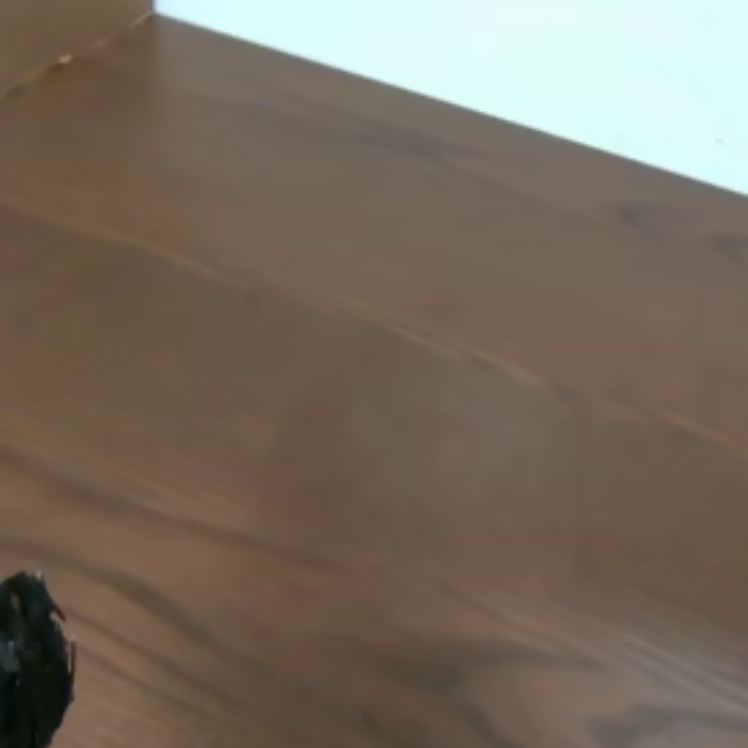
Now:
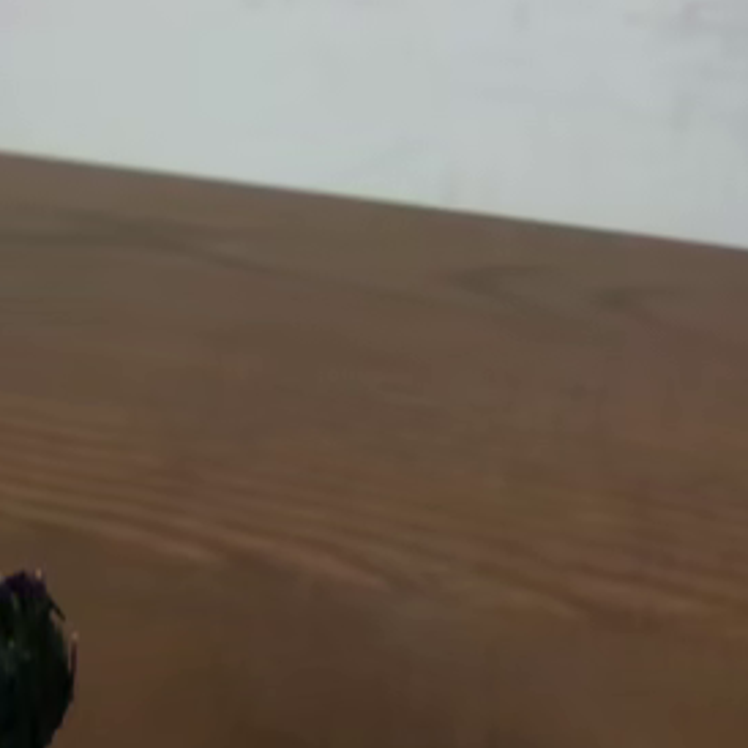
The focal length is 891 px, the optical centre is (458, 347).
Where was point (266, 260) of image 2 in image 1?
[487, 175]
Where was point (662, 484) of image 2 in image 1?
[723, 370]
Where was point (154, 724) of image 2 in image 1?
[439, 434]
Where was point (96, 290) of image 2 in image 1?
[380, 181]
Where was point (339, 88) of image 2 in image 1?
[555, 55]
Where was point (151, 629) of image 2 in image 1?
[434, 390]
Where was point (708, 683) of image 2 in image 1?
[723, 476]
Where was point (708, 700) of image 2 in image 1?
[721, 483]
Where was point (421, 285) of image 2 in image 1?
[590, 211]
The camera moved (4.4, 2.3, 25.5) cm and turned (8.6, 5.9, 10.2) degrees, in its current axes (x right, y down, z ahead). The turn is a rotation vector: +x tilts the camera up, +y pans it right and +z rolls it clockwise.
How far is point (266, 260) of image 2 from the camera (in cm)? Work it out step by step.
Match in image 1: (487, 175)
Lens distortion: small
Corrected for the turn = (487, 175) rotated by (-8.6, -5.9, -10.2) degrees = (377, 316)
Parallax in x = 377 − 266 = 111 px
Pixels from centre = 377 − 458 = -81 px
Depth = (focal length × move right − pixels from centre × move ahead) ÷ parallax = (891 × 4.4 − (-81) × 25.5) ÷ 111 = (3920.4 − (-2065.5)) ÷ 111 = 5985.9 ÷ 111 = 53.9 cm
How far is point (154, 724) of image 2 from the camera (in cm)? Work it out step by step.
Match in image 1: (439, 434)
Lens distortion: small
Corrected for the turn = (439, 434) rotated by (-8.6, -5.9, -10.2) degrees = (374, 583)
Parallax in x = 374 − 154 = 220 px
Pixels from centre = 374 − 458 = -84 px
Depth = (focal length × move right − pixels from centre × move ahead) ÷ parallax = (891 × 4.4 − (-84) × 25.5) ÷ 220 = (3920.4 − (-2142)) ÷ 220 = 6062.4 ÷ 220 = 27.6 cm
